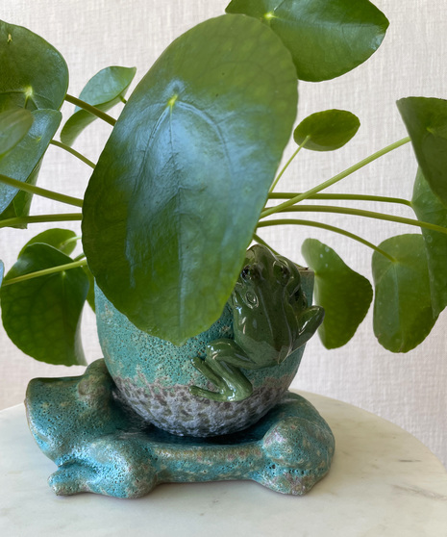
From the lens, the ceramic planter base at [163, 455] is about 21.7 inches away.
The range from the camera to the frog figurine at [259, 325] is 20.6 inches.
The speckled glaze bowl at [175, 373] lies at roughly 21.5 inches from the camera.
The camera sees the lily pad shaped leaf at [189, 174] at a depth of 17.4 inches.
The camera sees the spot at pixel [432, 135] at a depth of 19.8 inches.
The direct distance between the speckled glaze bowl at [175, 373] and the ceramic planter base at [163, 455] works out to 1.8 inches.
